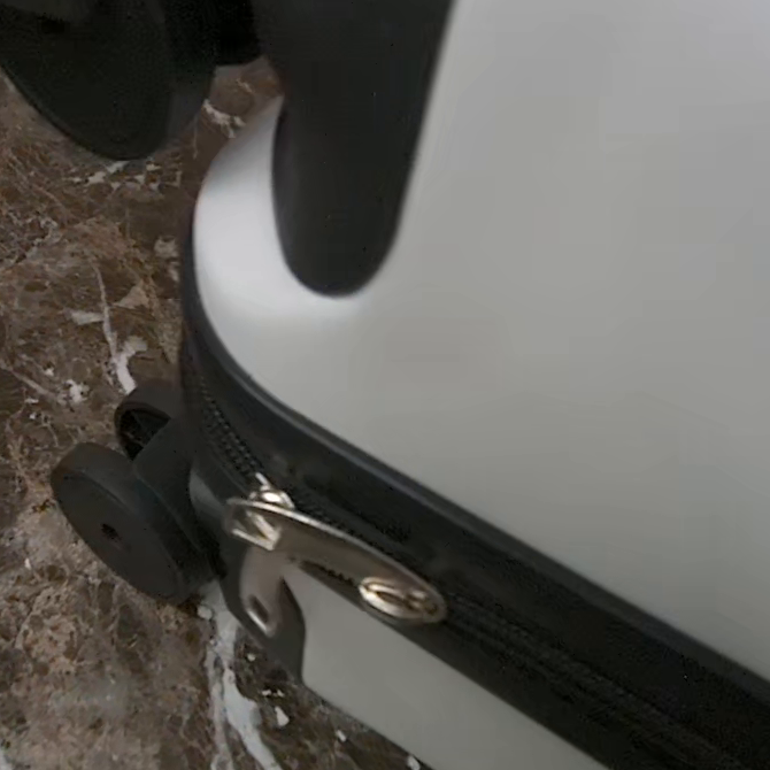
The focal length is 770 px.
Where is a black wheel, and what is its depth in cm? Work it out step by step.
Pixel: (117, 515)
Edges: (68, 454), (187, 597)
Size in the image = √((187 - 68)² + (597 - 454)²) = 186 px
Real size ≈ 5.4 cm
Depth = focal length · real size / size in the image = 770 · 5.4 / 186 = 22.4 cm
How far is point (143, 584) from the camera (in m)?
0.257
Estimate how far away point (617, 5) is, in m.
0.068
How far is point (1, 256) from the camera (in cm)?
37.2
